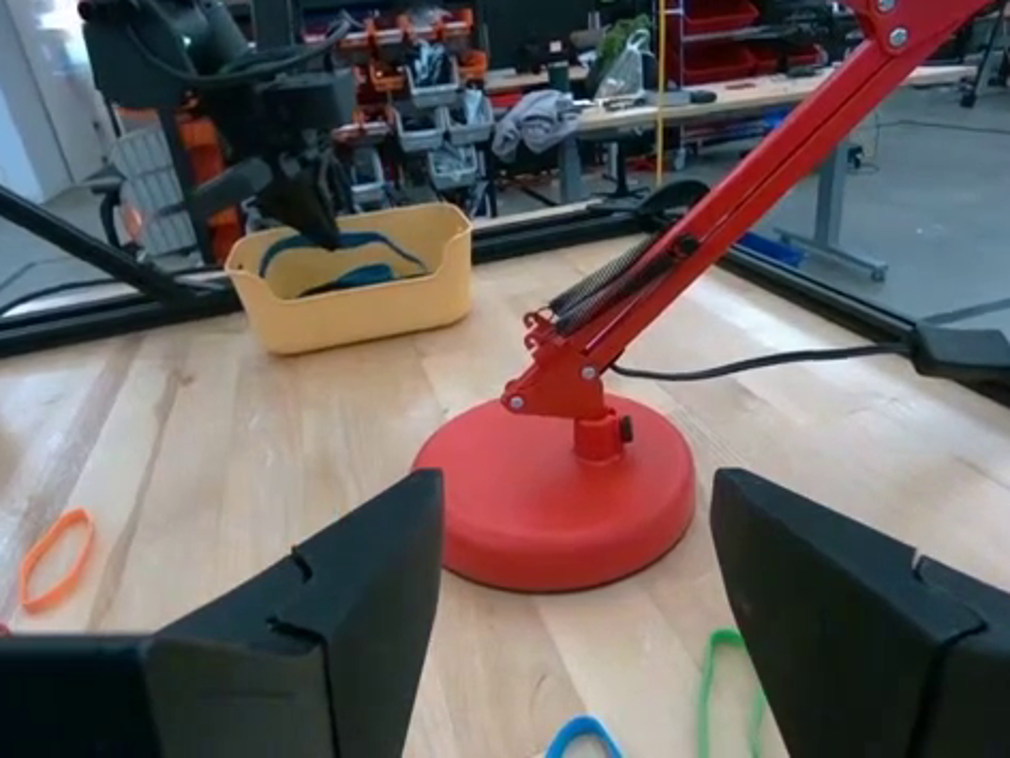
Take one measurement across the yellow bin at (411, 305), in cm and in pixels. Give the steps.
True span: about 18.4 cm
Opposite edges: (242, 299), (469, 258)
Span in pixels = sqrt((469 - 242)^2 + (299 - 258)^2) = 231 px
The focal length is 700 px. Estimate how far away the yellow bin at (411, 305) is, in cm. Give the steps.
Depth = focal length * true span / span in pixels = 700 * 18.4 / 231 = 55.8 cm
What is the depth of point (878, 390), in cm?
42.4
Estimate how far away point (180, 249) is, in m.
2.550
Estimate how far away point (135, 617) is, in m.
0.321
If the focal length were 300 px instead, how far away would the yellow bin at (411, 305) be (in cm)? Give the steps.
Depth = focal length * true span / span in pixels = 300 * 18.4 / 231 = 23.9 cm
